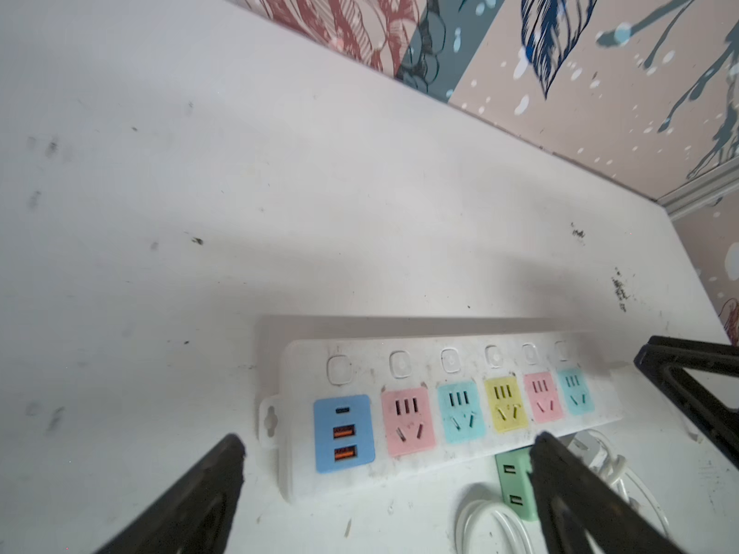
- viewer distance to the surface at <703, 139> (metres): 0.509
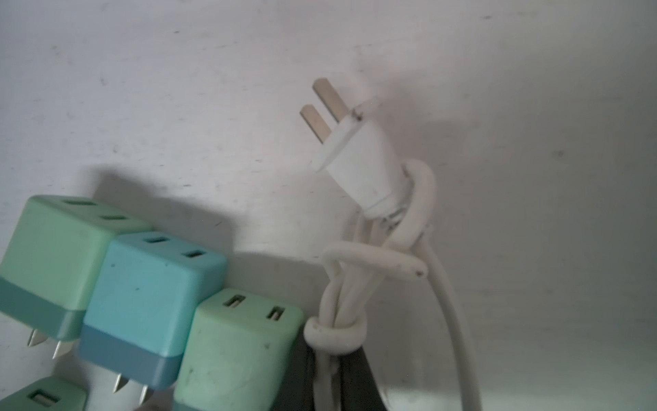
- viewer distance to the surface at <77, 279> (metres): 0.091
